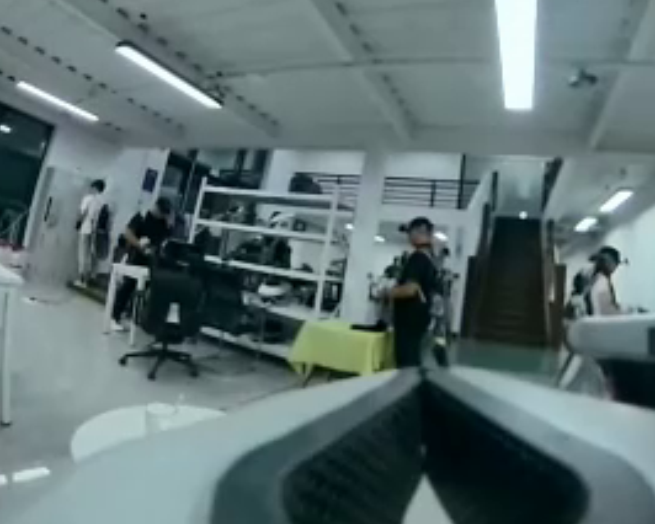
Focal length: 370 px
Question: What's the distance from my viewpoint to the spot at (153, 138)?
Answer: Around 5.228 m.

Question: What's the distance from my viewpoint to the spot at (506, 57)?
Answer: Around 1.827 m.

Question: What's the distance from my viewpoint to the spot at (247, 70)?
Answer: Around 3.573 m.

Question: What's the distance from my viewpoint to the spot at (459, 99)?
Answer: Around 3.317 m.

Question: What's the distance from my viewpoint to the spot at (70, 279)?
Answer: Around 5.684 m.

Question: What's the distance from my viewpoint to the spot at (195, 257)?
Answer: Around 3.256 m.

